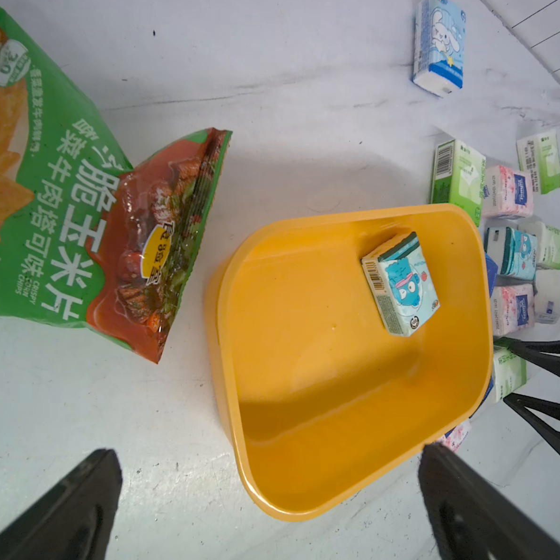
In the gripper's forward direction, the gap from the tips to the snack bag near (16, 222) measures 7.0 cm.
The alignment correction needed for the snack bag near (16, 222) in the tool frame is 10.5 cm left and 4.7 cm up.
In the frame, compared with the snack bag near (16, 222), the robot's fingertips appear lower.
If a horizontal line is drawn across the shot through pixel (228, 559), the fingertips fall above it.
